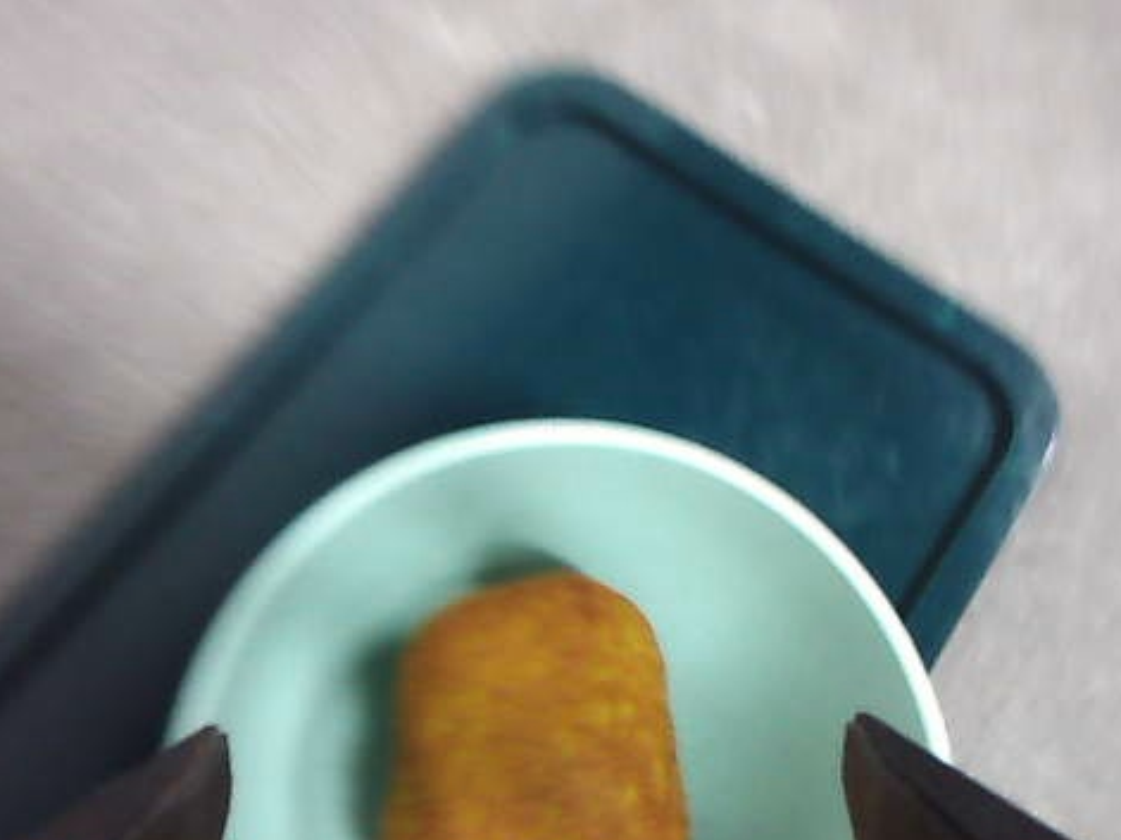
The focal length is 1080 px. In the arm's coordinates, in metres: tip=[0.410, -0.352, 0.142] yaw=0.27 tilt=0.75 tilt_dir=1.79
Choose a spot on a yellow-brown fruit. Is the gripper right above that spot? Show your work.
Yellow-brown fruit: at (536, 784)
Where the gripper would land: (535, 811)
Error right in the image ≈ 0.000 m
Error up in the image ≈ 0.004 m
Image right, in the arm's axes = (cos(yaw), sin(yaw)) = (cos(0.27), sin(0.27)) = (0.964, 0.267)
Image up, in the arm's axes = (-sin(yaw), cos(yaw)) = (-0.267, 0.964)
Move = error right × image right + error up × image up = 0.000 × (0.964, 0.267) + 0.004 × (-0.267, 0.964) = (-0.001, 0.004) m
Goal = tip + move = (0.410, -0.352) + (-0.001, 0.004) = (0.409, -0.348) m
Distance to move = √((-0.001)² + 0.004²) = 0.004 m
Lined up (within 0.02 m)? 0.004 < 0.02, so yes
